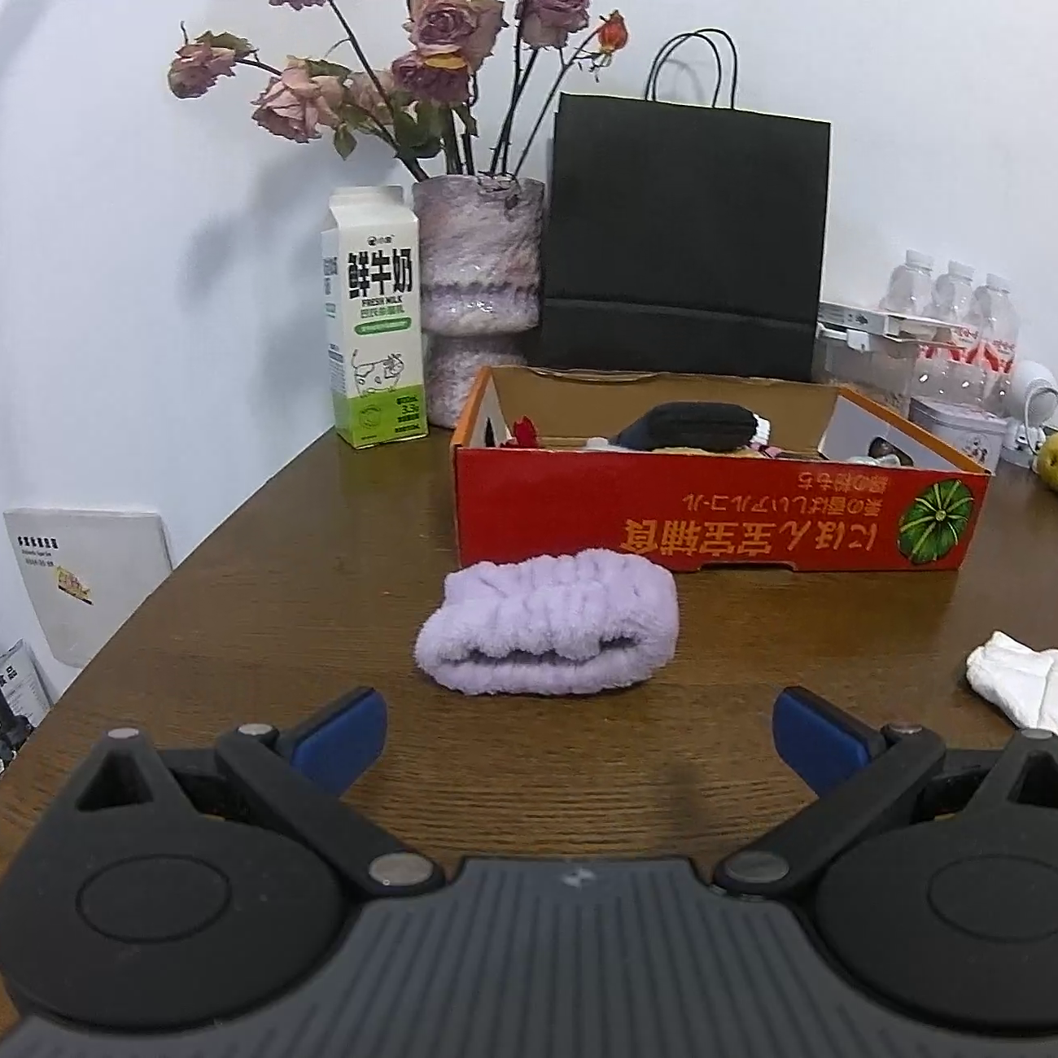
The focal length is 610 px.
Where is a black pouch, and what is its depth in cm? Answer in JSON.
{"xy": [694, 424], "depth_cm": 33.9}
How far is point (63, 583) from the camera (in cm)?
76.3
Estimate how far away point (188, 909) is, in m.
0.044
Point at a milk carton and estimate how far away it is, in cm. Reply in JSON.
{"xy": [377, 318], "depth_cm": 46.7}
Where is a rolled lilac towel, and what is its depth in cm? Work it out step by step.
Pixel: (549, 627)
Endpoints: (418, 632), (679, 616)
Apparent span = sqrt((679 - 418)**2 + (632 - 616)**2) = 261 px
Physical span ~ 10.1 cm
Distance = focal length * physical span / apparent span = 610 * 10.1 / 261 = 23.6 cm
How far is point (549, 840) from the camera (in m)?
0.177
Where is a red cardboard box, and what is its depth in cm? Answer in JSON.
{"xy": [714, 505], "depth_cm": 31.3}
